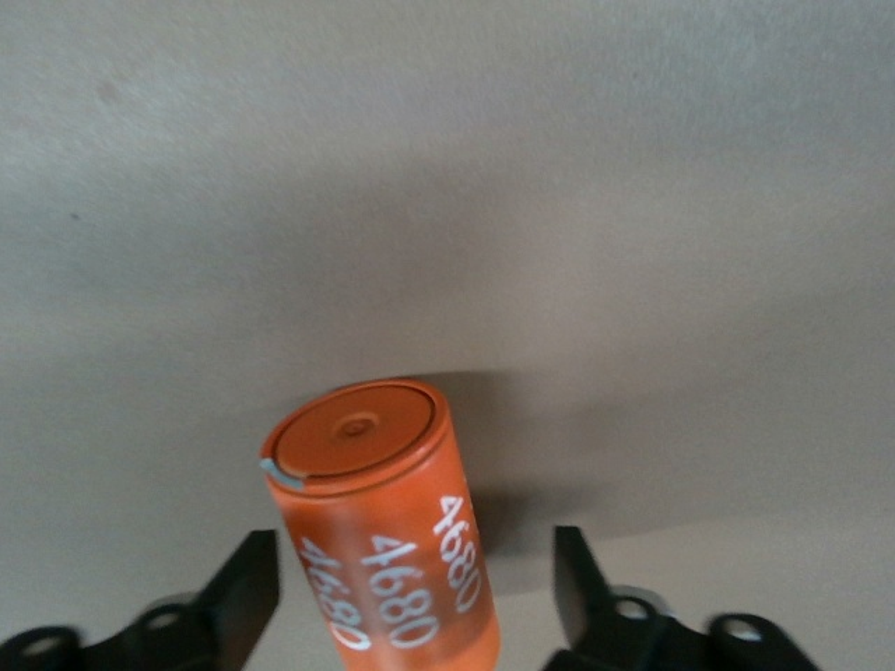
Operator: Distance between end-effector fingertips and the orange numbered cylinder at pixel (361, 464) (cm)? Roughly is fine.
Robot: about 6 cm
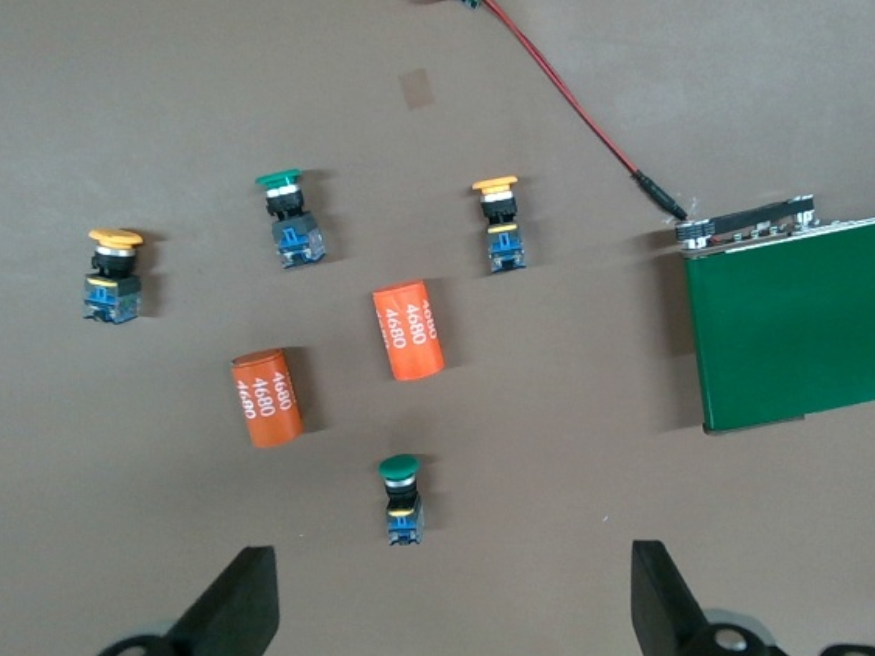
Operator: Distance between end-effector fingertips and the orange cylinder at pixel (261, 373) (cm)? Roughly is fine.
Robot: about 41 cm
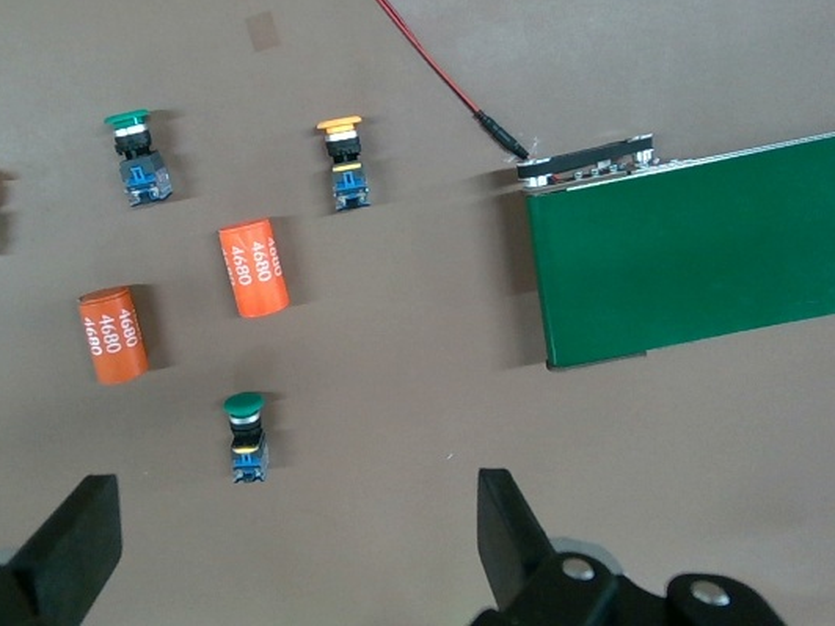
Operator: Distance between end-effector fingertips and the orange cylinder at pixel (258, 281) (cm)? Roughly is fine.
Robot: about 37 cm
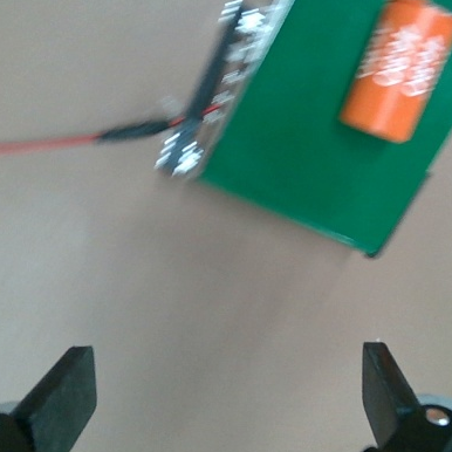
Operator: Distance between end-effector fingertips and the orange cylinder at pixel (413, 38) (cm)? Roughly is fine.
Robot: about 21 cm
